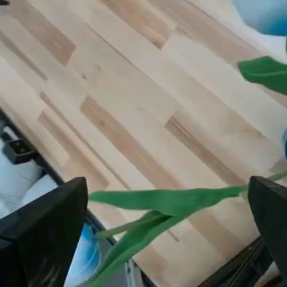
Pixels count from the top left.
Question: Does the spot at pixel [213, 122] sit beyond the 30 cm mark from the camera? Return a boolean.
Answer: True

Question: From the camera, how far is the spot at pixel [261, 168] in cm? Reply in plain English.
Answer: I'd estimate 35.8 cm.

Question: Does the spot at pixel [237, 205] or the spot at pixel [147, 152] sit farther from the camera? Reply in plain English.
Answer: I'd go with the spot at pixel [147, 152].

